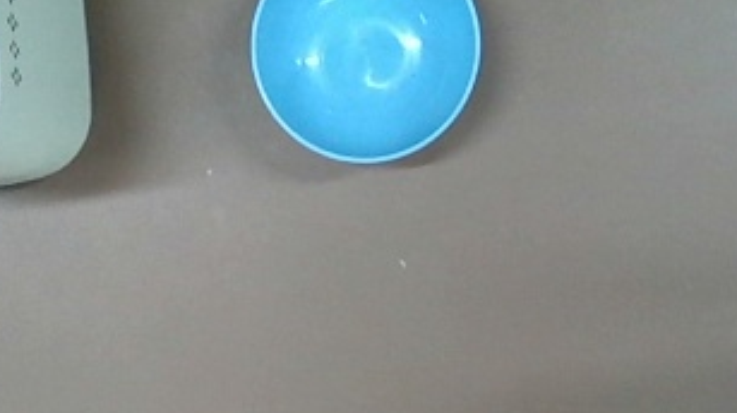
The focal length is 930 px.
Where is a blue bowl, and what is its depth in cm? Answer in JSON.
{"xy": [366, 30], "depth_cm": 57.9}
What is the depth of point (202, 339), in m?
0.623
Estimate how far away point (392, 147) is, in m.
0.567
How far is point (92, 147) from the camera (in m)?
0.607
